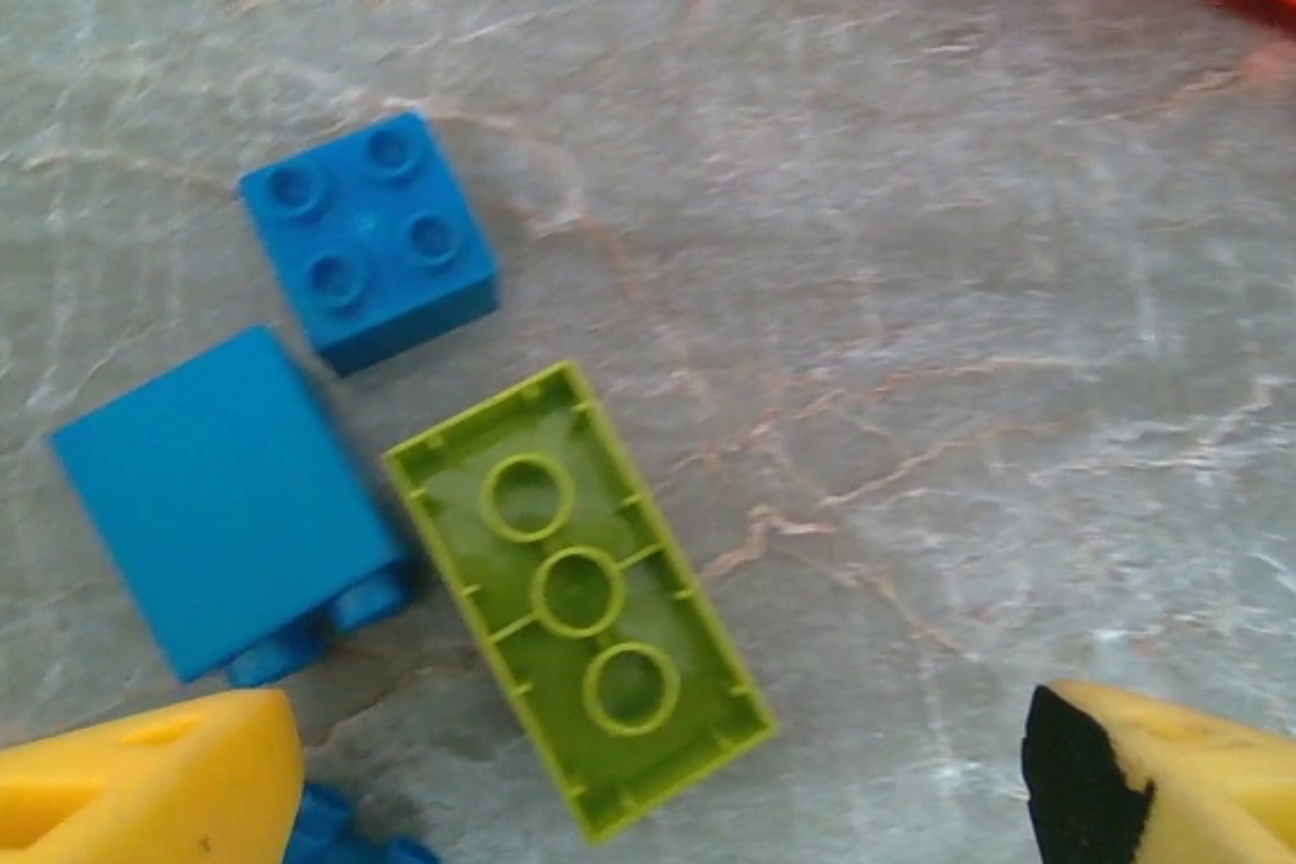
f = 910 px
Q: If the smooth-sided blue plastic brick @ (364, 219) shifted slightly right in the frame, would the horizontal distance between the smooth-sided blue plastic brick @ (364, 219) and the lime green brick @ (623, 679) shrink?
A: yes
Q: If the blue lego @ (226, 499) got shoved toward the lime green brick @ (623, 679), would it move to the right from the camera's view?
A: yes
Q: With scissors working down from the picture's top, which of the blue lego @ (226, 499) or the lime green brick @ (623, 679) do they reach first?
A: the blue lego
